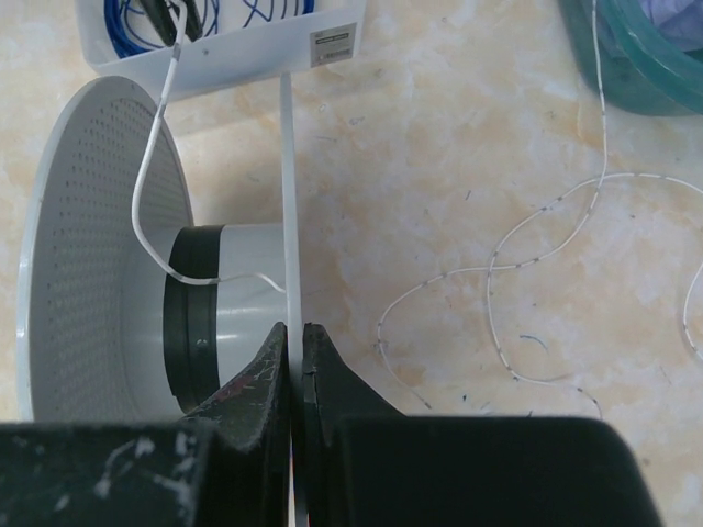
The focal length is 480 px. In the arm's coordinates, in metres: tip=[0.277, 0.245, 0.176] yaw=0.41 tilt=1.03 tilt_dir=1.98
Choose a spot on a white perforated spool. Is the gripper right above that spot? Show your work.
White perforated spool: at (80, 240)
Going straight down, the gripper lands at: (305, 338)
Error right in the image ≈ -0.063 m
Error up in the image ≈ 0.025 m
Image right, in the arm's axes = (cos(yaw), sin(yaw)) = (cos(0.41), sin(0.41)) = (0.917, 0.399)
Image up, in the arm's axes = (-sin(yaw), cos(yaw)) = (-0.399, 0.917)
Move = error right × image right + error up × image up = -0.063 × (0.917, 0.399) + 0.025 × (-0.399, 0.917) = (-0.068, -0.002) m
Target = tip + move = (0.277, 0.245) + (-0.068, -0.002) = (0.209, 0.243) m
Distance to move = √((-0.068)² + (-0.002)²) = 0.068 m
Lined up (within 0.02 m)? 0.068 ≥ 0.02, so no
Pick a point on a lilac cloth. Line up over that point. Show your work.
Lilac cloth: at (698, 24)
Going straight down, the gripper lands at: (305, 338)
Error right in the image ≈ 0.235 m
Error up in the image ≈ 0.186 m
Image right, in the arm's axes = (cos(yaw), sin(yaw)) = (cos(0.41), sin(0.41)) = (0.917, 0.399)
Image up, in the arm's axes = (-sin(yaw), cos(yaw)) = (-0.399, 0.917)
Move = error right × image right + error up × image up = 0.235 × (0.917, 0.399) + 0.186 × (-0.399, 0.917) = (0.141, 0.264) m
Target = tip + move = (0.277, 0.245) + (0.141, 0.264) = (0.418, 0.509) m
Distance to move = √(0.141² + 0.264²) = 0.299 m
Lined up to begin with (within 0.02 m)? 0.299 ≥ 0.02, so no
